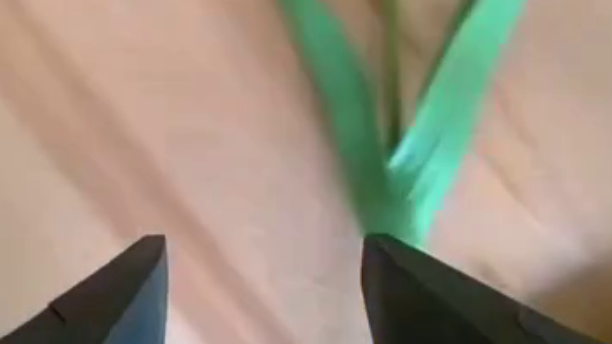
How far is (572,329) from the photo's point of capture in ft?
0.232

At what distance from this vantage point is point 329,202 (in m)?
0.180

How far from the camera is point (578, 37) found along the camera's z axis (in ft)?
0.546

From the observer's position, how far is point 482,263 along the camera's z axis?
0.188m

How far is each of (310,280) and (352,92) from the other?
6.3 centimetres

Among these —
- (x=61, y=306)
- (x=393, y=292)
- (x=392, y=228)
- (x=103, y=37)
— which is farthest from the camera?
(x=392, y=228)

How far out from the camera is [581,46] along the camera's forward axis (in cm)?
16.7

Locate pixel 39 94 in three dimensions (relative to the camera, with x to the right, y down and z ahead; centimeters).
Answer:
(-8.3, -2.4, 16.5)

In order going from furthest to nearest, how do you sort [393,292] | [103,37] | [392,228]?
[392,228], [103,37], [393,292]

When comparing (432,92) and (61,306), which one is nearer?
(61,306)

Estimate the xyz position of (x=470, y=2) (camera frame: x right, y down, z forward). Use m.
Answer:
(0.044, -0.047, 0.162)

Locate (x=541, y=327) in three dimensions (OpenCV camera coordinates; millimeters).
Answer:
(27, 18, 72)

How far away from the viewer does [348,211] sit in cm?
18.1

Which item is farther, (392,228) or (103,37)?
(392,228)

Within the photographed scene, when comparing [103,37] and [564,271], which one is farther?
[564,271]

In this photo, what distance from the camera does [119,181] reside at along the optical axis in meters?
0.175

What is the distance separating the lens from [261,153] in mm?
174

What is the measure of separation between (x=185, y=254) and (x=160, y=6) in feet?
0.263

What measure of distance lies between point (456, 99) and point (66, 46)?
0.116 m

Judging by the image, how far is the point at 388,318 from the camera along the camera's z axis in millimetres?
104

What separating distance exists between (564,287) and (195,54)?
0.136m

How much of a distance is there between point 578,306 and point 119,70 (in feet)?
0.533

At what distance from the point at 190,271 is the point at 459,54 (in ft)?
0.353
